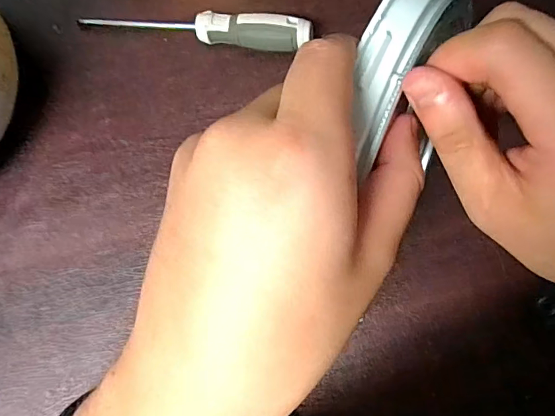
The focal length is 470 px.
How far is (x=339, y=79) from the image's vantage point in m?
0.131

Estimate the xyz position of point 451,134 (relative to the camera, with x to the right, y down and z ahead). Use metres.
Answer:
(0.058, -0.024, 0.146)

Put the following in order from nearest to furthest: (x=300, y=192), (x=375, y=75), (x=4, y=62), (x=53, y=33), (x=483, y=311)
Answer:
(x=300, y=192) → (x=375, y=75) → (x=483, y=311) → (x=4, y=62) → (x=53, y=33)

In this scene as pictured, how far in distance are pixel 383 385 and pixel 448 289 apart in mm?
83

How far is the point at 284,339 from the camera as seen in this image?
12.7cm

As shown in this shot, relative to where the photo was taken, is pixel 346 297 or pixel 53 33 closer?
pixel 346 297

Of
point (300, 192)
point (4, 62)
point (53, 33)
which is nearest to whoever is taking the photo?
point (300, 192)

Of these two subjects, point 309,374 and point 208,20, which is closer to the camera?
point 309,374

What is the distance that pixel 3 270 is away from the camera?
0.375 m

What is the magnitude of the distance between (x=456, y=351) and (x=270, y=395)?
234mm

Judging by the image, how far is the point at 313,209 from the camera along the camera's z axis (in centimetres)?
11.8

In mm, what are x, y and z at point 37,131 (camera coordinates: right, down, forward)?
(-177, -58, 393)

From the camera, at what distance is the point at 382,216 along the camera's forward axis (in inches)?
5.63

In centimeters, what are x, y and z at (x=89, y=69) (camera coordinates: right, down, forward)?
(-14.3, -11.0, 39.7)

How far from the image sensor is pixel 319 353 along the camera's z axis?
13.3 centimetres

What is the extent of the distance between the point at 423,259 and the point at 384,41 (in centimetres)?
21.3

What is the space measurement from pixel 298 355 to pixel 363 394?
226 mm

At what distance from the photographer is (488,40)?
0.128m

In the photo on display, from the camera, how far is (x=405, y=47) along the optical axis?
15.7 cm

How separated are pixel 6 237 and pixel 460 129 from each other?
347mm

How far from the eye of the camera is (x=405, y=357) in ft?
1.079

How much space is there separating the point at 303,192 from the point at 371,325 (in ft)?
0.798

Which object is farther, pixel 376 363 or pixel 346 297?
pixel 376 363
